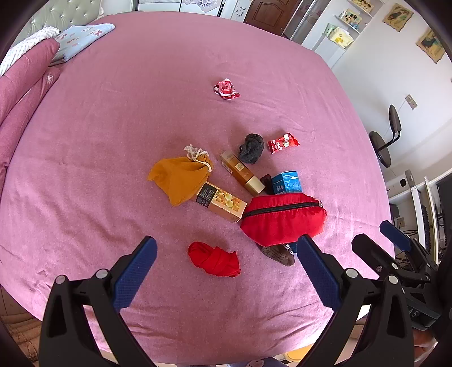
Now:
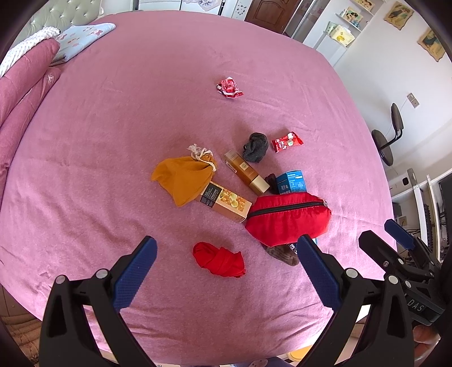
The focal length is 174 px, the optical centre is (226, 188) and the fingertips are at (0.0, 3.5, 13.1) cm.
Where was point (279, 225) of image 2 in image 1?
[274, 226]
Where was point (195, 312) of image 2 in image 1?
[190, 311]
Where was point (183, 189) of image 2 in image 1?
[179, 189]
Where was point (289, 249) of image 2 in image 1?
[284, 249]
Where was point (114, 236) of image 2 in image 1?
[111, 235]
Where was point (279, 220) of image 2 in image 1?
[274, 221]
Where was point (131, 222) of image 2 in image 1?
[128, 221]
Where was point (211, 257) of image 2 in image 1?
[206, 257]
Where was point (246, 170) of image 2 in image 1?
[241, 171]
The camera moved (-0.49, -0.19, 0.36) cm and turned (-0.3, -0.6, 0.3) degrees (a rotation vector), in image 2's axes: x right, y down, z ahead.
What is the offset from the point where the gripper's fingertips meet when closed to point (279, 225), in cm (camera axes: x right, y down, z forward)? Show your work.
Match in image 1: (274, 226)
Lens distortion: small
Corrected for the turn = (274, 226) rotated by (0.3, 0.6, -0.3) degrees = (276, 225)
Parallax in x = 276 − 279 = -3 px, too small to triangulate
Depth by eye ≈ 30.5 cm
Right of the camera ≈ 9.8 cm
Down from the camera ≈ 6.9 cm
From the fingertips = (right, down, depth) − fingertips = (9.8, 6.9, 30.5) − (0.0, 3.5, 13.1) = (9.8, 3.4, 17.4) cm
Would the fingertips close on that exact spot? no
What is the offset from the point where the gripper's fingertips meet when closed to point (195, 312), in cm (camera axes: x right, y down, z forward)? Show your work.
Match in image 1: (190, 311)
Lens distortion: too large to triangulate
Depth by eye ≈ 25.6 cm
Right of the camera ≈ -5.8 cm
Down from the camera ≈ 22.6 cm
From the fingertips = (right, down, depth) − fingertips = (-5.8, 22.6, 25.6) − (0.0, 3.5, 13.1) = (-5.8, 19.1, 12.5) cm
Would the fingertips close on that exact spot? no
